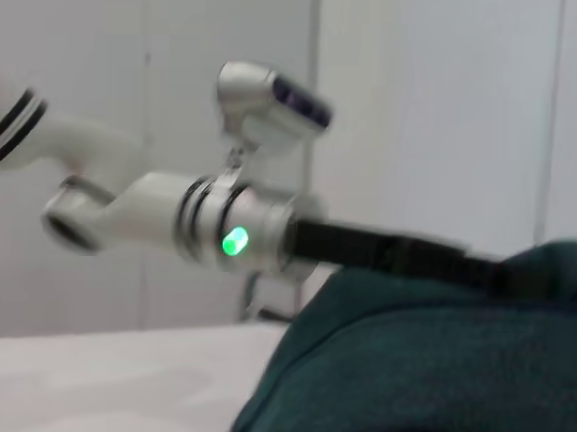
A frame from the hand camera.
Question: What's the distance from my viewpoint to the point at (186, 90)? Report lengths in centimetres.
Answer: About 115.0 centimetres

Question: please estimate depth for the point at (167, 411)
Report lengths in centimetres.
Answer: About 53.2 centimetres

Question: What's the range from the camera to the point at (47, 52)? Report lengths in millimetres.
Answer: About 1089 millimetres

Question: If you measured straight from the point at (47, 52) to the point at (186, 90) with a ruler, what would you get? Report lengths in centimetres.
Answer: About 25.0 centimetres

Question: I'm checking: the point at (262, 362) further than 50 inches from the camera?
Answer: No

